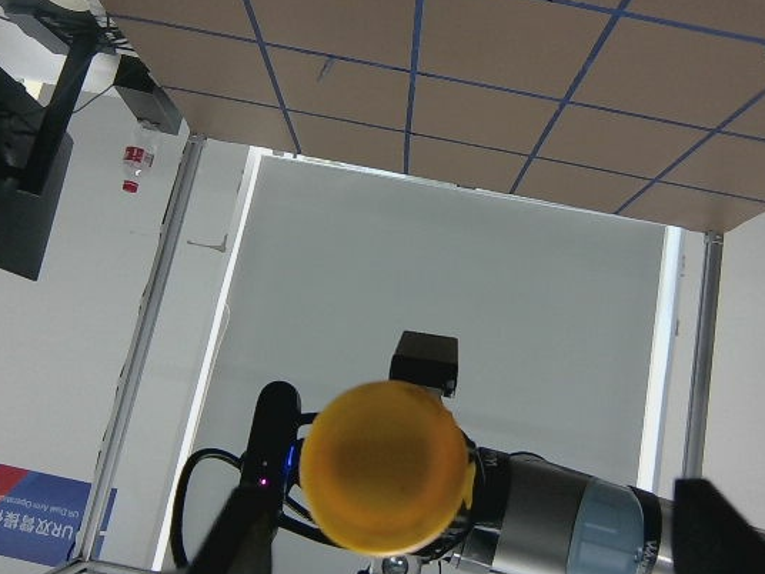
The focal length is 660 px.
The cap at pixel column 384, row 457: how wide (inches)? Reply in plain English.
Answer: I'd estimate 1.6 inches.
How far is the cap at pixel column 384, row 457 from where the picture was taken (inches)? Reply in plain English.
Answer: It's roughly 6.2 inches from the lens.
